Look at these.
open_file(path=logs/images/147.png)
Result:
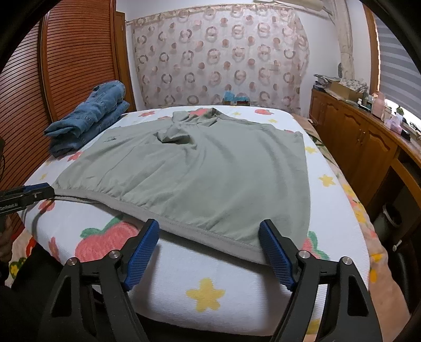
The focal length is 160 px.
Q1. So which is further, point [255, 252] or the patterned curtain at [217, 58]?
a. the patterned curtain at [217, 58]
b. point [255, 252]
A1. a

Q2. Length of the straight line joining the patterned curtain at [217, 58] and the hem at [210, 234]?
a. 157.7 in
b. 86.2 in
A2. b

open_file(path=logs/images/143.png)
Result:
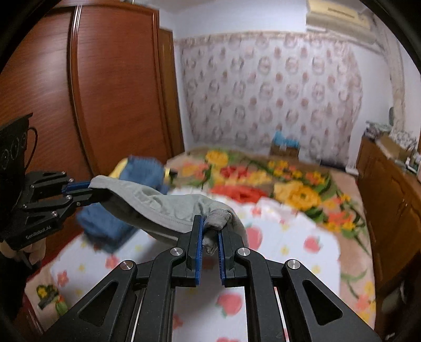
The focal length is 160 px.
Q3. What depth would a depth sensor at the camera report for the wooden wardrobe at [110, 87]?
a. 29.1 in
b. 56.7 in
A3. a

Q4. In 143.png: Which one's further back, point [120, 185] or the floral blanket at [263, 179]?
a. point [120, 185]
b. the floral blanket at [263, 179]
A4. b

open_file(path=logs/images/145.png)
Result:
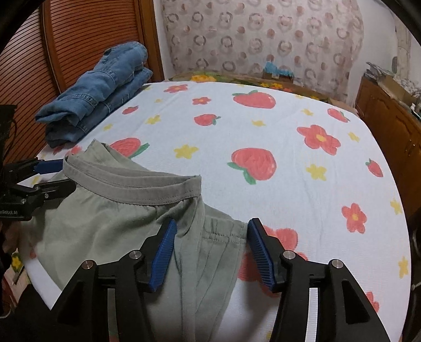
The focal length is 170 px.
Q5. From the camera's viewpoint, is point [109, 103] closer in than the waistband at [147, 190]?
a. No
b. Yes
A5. a

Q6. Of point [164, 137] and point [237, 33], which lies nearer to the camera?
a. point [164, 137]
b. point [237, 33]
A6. a

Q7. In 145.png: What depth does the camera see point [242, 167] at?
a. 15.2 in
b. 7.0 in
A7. b

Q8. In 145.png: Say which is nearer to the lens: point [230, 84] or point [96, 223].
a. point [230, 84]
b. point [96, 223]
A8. b

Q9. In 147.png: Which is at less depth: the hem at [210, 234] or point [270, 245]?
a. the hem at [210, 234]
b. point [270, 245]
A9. b

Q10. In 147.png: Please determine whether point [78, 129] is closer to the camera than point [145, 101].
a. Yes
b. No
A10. a

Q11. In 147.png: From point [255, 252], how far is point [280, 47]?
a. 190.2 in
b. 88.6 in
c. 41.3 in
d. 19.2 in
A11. b

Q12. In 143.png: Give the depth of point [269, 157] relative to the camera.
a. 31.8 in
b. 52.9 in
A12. b

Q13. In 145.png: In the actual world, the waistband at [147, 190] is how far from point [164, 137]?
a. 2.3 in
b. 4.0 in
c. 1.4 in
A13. b

